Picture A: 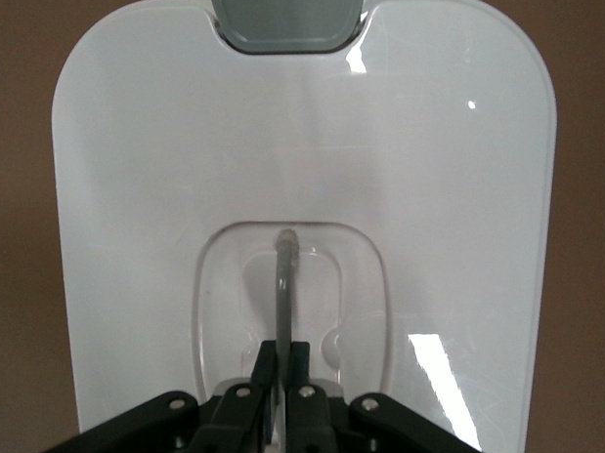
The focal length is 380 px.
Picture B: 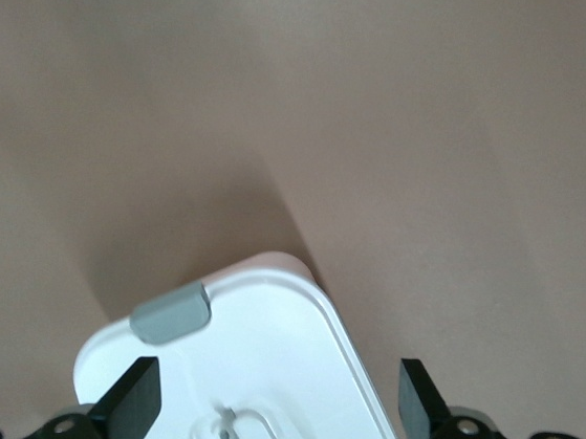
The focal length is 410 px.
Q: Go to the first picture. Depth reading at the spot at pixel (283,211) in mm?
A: Roughly 170 millimeters
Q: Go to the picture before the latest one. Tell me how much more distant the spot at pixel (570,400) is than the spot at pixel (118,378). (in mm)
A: Roughly 206 millimeters
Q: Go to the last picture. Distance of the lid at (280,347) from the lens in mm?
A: Roughly 321 millimeters
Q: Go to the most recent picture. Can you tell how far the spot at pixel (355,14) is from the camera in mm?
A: Roughly 408 millimeters
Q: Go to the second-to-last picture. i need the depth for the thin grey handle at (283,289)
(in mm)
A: Roughly 167 millimeters
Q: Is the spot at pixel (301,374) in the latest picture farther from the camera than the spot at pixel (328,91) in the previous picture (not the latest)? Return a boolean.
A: True
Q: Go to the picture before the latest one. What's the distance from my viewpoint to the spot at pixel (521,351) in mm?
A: Roughly 169 millimeters
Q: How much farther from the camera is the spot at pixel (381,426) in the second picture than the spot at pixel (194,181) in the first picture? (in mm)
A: 171 millimeters
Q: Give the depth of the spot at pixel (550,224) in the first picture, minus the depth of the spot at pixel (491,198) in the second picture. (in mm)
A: -61 millimeters
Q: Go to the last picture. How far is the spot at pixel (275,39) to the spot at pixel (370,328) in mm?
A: Roughly 339 millimeters
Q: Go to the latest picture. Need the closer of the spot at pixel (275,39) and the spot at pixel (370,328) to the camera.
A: The spot at pixel (275,39)
